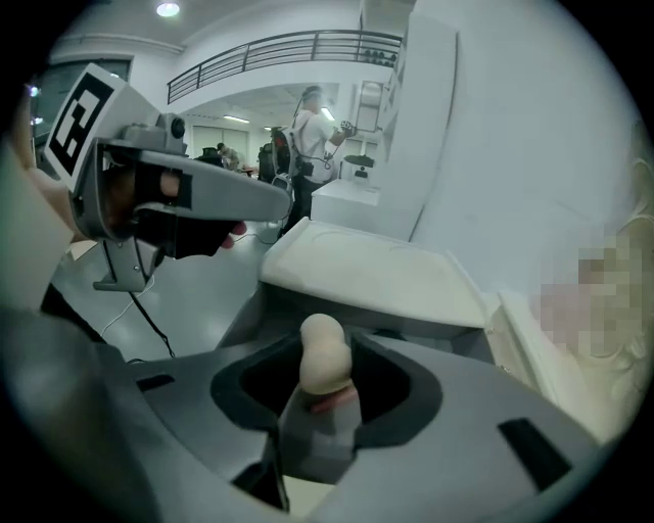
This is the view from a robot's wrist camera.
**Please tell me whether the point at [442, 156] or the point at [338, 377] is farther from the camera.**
the point at [442, 156]

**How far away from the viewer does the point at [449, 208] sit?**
approx. 495 mm

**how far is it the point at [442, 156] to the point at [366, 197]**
approx. 488 mm

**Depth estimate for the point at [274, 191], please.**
approx. 98 mm

